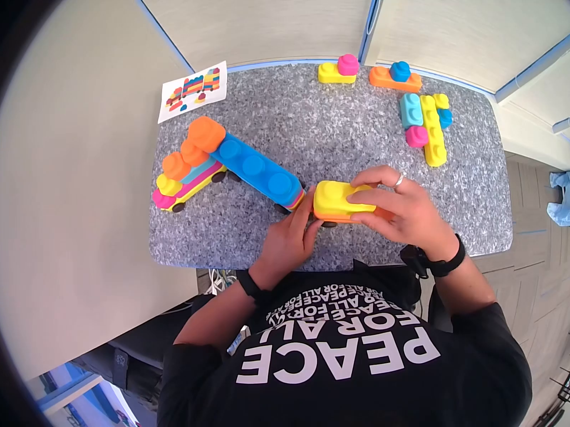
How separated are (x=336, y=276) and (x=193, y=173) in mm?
376

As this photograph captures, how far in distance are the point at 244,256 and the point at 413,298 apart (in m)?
0.432

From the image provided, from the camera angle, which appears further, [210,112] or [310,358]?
[210,112]

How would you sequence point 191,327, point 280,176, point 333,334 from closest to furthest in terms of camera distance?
point 333,334
point 280,176
point 191,327

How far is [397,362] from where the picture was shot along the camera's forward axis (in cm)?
17.1

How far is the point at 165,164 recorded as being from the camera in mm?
349

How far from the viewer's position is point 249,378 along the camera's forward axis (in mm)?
186

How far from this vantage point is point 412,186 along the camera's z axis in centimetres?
23.9

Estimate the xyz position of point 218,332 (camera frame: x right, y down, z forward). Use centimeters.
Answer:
(-12.6, 21.2, 34.3)

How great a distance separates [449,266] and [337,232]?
229mm

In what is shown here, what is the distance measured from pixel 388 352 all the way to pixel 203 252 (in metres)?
0.416

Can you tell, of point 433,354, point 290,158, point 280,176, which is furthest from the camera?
point 290,158

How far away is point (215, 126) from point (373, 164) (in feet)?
1.053

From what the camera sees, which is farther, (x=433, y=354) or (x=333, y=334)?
(x=333, y=334)

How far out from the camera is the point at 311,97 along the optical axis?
0.461 metres

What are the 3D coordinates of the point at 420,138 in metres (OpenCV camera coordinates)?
(0.286, -0.166, 0.386)

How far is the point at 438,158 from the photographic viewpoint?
37.4 cm

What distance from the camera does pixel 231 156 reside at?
0.977ft

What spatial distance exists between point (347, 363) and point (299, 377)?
0.173 feet

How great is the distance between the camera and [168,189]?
1.301ft

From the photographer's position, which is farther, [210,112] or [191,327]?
[210,112]

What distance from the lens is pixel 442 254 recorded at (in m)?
0.261

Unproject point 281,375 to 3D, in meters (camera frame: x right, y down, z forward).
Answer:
(-0.010, 0.170, 0.186)
